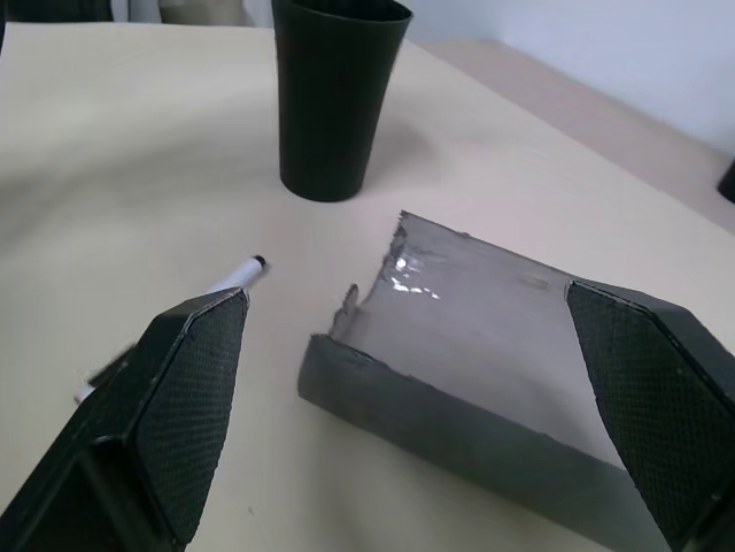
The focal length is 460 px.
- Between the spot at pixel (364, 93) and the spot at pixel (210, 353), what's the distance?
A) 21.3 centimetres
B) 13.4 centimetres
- A
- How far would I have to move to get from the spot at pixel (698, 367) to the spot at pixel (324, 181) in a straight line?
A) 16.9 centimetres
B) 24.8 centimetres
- B
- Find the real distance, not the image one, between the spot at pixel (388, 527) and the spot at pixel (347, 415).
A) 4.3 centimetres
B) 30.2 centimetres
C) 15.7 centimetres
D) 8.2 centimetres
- A
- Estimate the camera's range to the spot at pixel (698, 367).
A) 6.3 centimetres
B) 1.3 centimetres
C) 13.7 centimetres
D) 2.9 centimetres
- A
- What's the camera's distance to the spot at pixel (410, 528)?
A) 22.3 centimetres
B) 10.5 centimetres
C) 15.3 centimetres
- C
